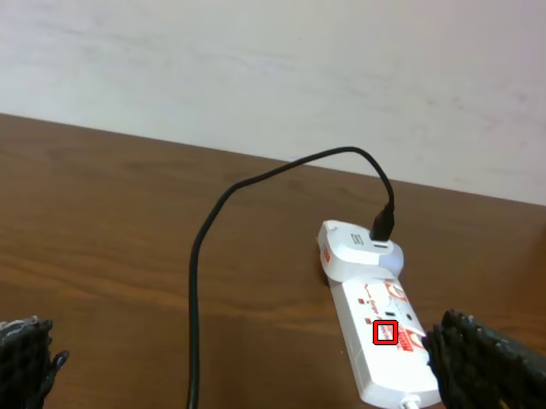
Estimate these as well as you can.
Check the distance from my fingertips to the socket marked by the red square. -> About 244 mm from the socket marked by the red square.
